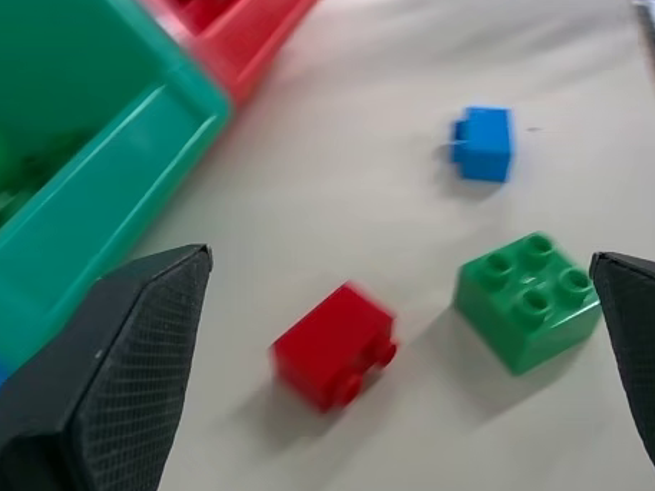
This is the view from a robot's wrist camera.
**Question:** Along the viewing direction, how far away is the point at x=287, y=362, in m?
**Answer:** Maybe 0.154 meters.

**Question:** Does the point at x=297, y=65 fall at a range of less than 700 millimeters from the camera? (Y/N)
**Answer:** Y

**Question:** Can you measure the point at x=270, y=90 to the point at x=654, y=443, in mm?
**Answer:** Somewhere around 235 millimeters.

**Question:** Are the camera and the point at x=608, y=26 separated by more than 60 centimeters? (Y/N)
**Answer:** N

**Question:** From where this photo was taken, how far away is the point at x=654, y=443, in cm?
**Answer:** It's about 7.9 centimeters away.

